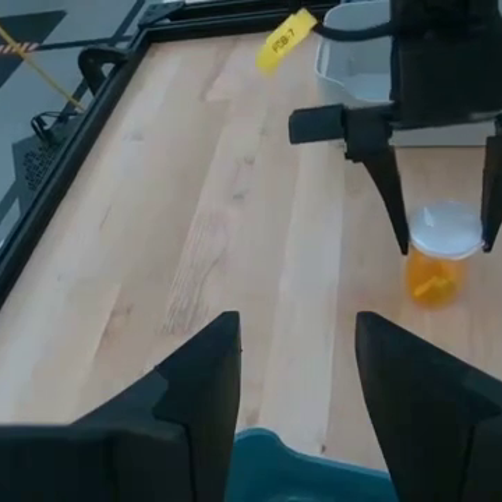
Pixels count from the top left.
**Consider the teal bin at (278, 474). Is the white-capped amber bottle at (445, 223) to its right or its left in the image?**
Right

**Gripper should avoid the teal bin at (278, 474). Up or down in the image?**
Up

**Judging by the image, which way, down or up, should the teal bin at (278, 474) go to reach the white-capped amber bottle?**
Up

